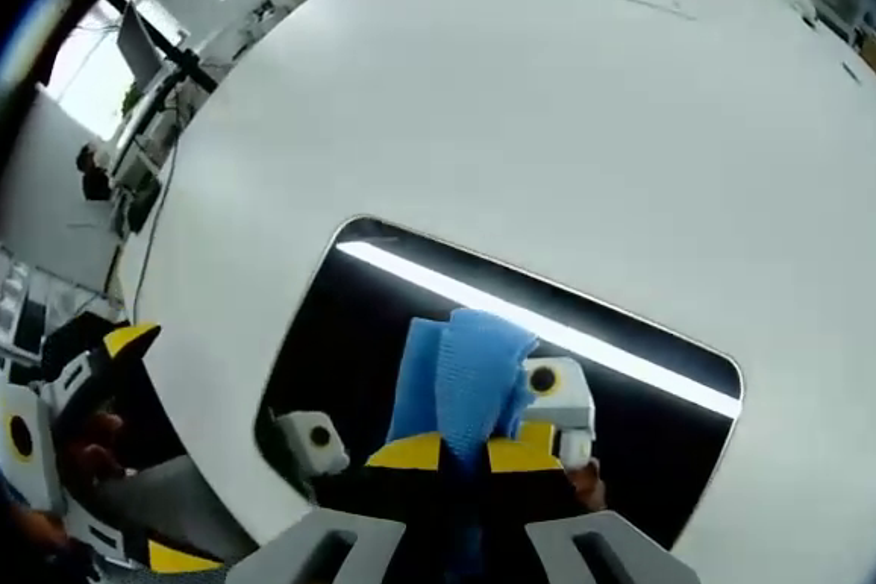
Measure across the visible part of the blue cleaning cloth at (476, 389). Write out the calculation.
True size ≈ 5.2 cm
Edge pixels: (400, 371), (530, 403)
Size in the image = sqrt((530 - 400)^2 + (403 - 371)^2) = 134 px
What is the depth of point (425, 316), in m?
0.149
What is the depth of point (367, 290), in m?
0.162
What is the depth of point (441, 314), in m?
0.147
